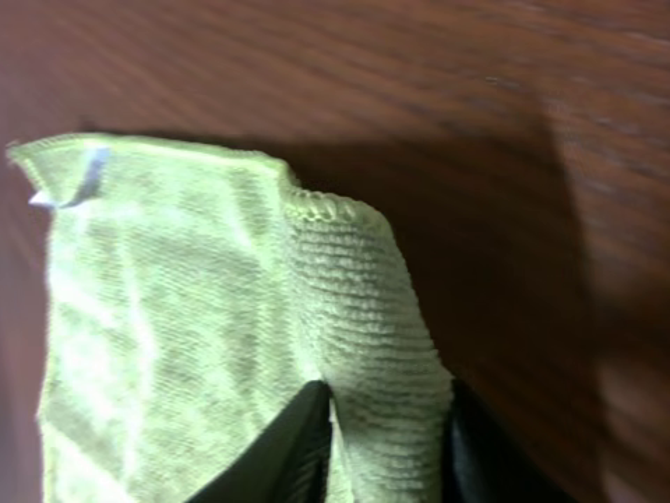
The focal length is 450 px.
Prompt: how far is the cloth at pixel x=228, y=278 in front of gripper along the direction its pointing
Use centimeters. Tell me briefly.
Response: 5.4 cm along the approach axis.

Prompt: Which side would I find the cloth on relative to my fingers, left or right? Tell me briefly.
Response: Left, no doubt.

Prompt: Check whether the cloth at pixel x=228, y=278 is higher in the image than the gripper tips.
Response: Yes.

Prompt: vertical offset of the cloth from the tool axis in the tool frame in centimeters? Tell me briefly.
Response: Move 0.3 cm up.

